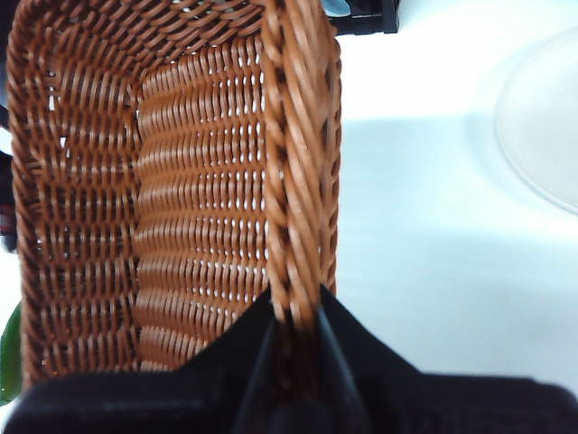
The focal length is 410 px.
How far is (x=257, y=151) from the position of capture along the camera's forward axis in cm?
20.2

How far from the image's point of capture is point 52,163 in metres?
0.230

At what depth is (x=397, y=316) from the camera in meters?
0.344

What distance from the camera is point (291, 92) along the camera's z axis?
0.351 ft

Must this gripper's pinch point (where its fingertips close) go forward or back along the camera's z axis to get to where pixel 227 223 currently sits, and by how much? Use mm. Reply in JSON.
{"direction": "forward", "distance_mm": 77}

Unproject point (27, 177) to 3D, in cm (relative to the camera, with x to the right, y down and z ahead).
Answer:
(-14.6, -2.1, 22.2)

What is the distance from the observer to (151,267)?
248 mm

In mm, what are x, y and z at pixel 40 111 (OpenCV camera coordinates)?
(-142, -58, 227)

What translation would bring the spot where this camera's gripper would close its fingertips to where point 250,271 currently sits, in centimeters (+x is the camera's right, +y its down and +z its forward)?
(-2.2, 0.1, 6.5)

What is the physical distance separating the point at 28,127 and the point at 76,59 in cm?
4.7

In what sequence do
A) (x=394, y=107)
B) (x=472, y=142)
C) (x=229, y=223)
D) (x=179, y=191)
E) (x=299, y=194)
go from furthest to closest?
(x=394, y=107)
(x=472, y=142)
(x=179, y=191)
(x=229, y=223)
(x=299, y=194)

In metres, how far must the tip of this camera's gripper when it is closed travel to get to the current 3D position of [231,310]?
0.080

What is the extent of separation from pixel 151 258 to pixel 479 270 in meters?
0.256

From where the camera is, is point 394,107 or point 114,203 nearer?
point 114,203

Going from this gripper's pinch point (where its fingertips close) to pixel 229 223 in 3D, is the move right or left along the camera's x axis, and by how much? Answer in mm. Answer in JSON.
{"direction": "left", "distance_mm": 34}

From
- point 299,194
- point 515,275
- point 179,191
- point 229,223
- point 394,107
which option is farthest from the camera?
point 394,107

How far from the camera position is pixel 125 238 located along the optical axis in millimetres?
255

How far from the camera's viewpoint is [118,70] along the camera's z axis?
24.7 centimetres

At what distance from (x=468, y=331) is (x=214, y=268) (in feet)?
0.713

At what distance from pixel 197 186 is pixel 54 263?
90mm

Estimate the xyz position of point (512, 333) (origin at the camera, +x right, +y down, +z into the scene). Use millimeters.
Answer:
(164, 89, 311)

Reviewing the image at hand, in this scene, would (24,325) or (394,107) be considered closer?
(24,325)

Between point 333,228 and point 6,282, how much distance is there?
54.6 centimetres

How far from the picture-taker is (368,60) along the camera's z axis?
0.476 metres

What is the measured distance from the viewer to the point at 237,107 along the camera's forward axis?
21.4 cm

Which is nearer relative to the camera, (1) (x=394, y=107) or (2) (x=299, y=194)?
(2) (x=299, y=194)

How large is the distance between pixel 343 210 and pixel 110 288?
0.752ft
